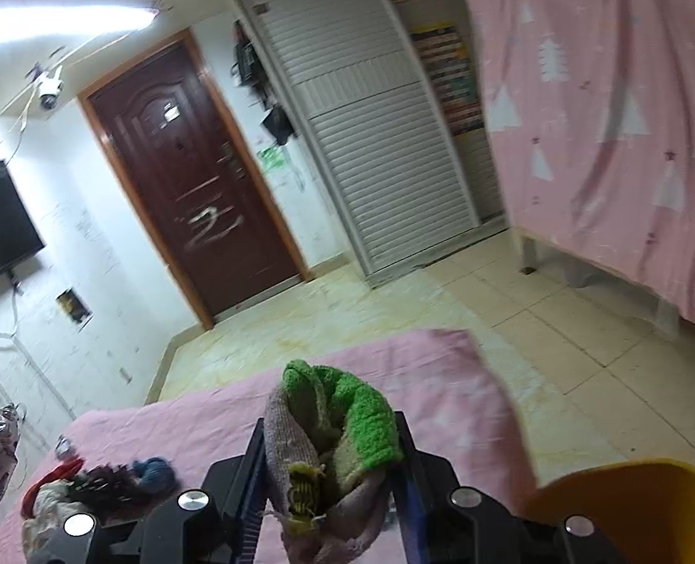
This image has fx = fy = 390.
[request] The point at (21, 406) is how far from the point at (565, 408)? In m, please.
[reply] 1.93 metres
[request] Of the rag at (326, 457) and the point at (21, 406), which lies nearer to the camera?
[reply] The rag at (326, 457)
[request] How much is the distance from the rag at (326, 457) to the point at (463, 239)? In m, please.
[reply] 2.32 metres
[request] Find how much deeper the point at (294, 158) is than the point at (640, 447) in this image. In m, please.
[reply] 1.73 metres
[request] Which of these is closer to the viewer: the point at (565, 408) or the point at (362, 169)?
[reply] The point at (565, 408)
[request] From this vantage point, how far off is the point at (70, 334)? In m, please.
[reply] 1.56 metres
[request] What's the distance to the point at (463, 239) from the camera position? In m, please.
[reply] 2.28 metres
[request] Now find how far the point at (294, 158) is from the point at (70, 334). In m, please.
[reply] 1.76 metres
